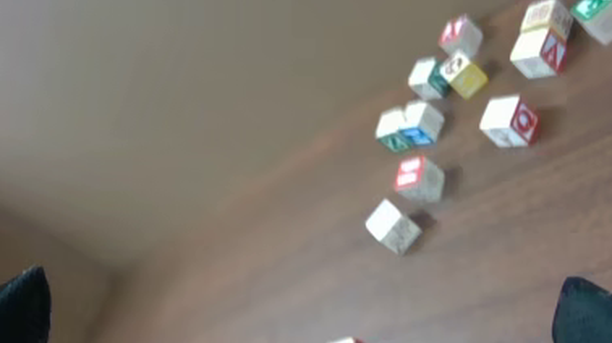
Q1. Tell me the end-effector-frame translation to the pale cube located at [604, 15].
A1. Right 238 mm, then down 33 mm, then forward 338 mm.

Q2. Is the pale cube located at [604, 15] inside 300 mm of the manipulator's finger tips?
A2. No.

